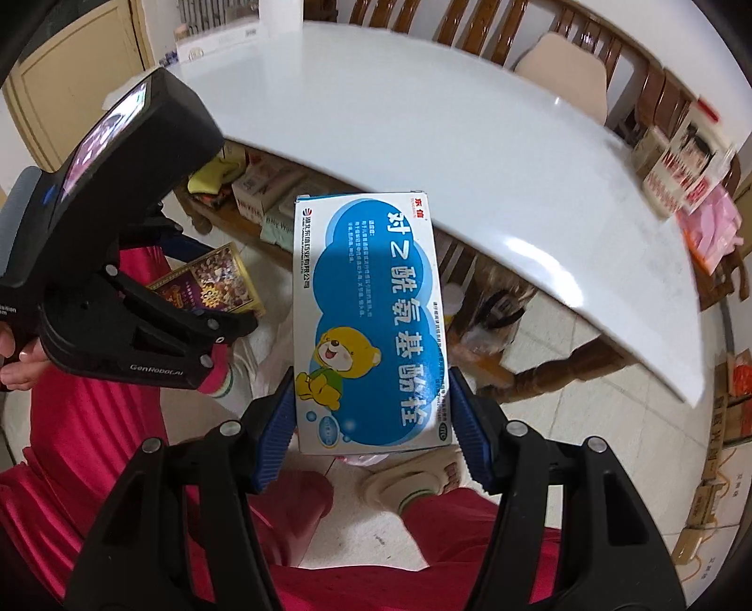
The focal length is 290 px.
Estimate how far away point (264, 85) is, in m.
0.26
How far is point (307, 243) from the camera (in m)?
0.12
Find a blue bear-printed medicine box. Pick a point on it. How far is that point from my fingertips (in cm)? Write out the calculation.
Where the fingertips would meet: pixel (378, 381), depth ≈ 12.9 cm
Blue bear-printed medicine box: pixel (372, 380), depth ≈ 10.3 cm
Forward = object depth - fingertip depth = 10.3 - 12.9 = -2.6 cm
Right of the fingertips ≈ -0.3 cm
Down from the fingertips ≈ -0.8 cm
Distance = √(forward² + right² + down²) = √((-2.6)² + (-0.3)² + (-0.8)²) = 2.7 cm
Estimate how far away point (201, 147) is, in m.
0.06
